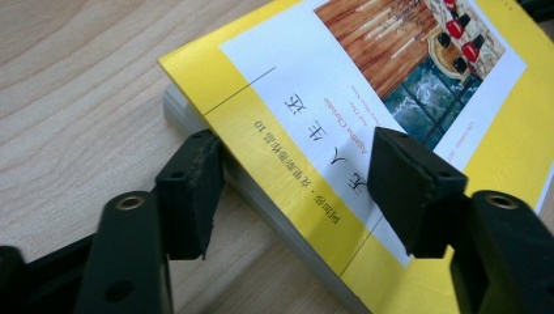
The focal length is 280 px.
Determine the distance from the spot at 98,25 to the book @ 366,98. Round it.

Around 12 centimeters, point to point.

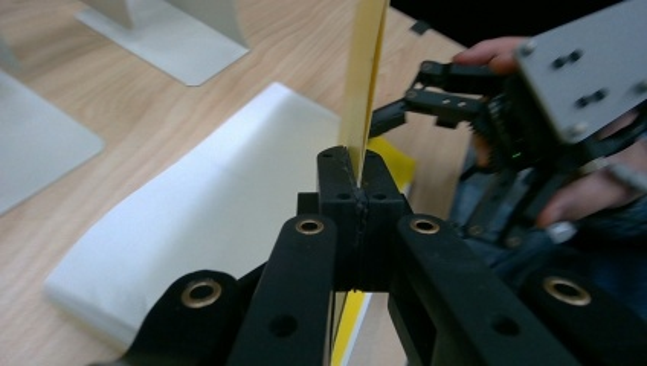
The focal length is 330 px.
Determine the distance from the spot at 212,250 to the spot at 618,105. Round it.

Around 23 centimeters, point to point.

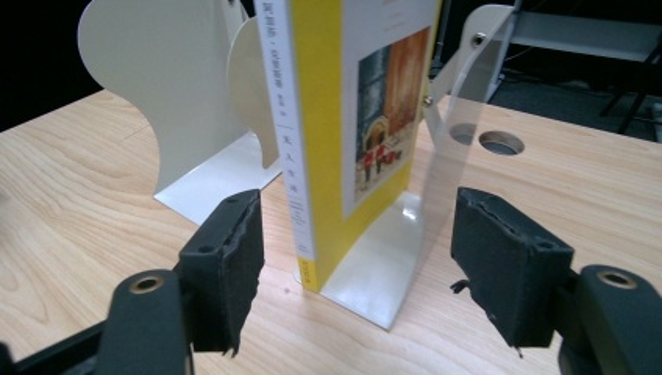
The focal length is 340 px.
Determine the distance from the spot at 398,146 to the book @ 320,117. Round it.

Around 12 centimeters, point to point.

